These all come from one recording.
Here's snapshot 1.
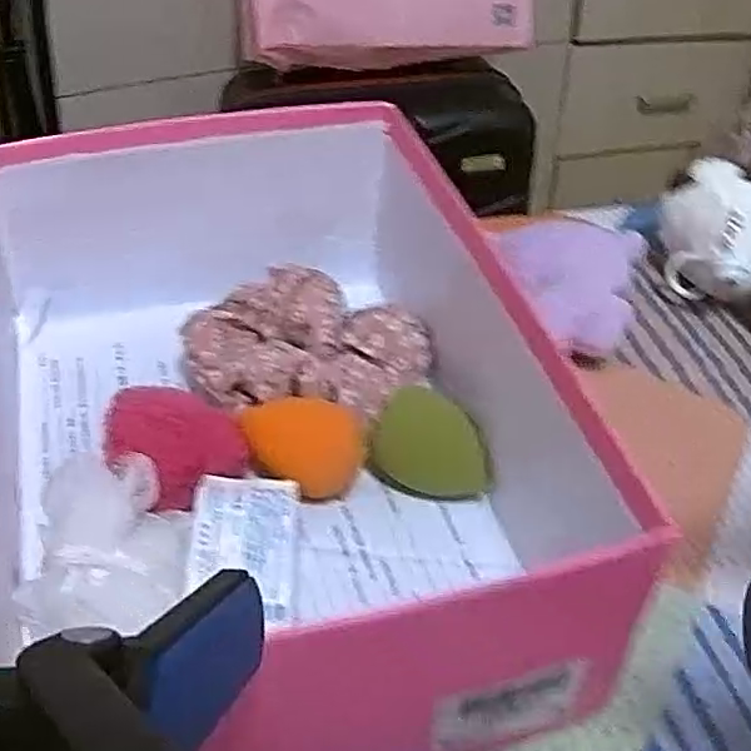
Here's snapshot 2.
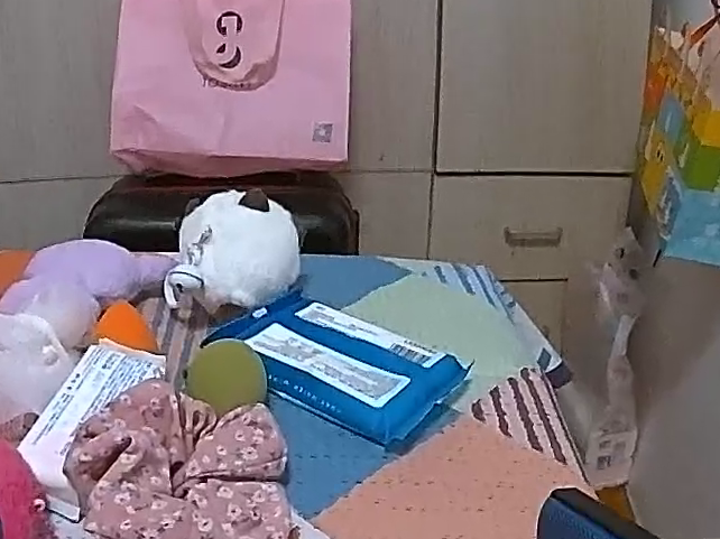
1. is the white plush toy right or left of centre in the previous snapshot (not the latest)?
right
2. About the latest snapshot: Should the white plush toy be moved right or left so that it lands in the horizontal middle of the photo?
right
